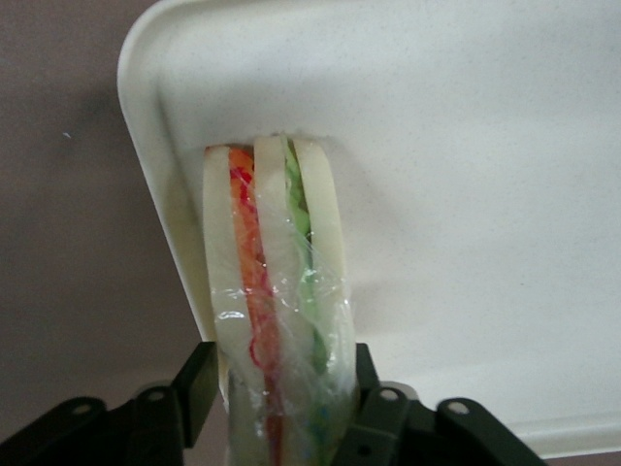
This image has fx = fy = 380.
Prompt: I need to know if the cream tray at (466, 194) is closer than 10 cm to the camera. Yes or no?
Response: No

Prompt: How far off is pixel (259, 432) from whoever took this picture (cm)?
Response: About 11.8 cm

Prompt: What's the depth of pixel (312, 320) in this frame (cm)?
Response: About 12.1 cm

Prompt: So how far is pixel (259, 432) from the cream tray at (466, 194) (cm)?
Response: About 12.9 cm

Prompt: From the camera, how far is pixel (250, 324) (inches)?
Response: About 4.8 in

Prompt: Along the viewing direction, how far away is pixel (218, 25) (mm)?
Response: About 138 mm

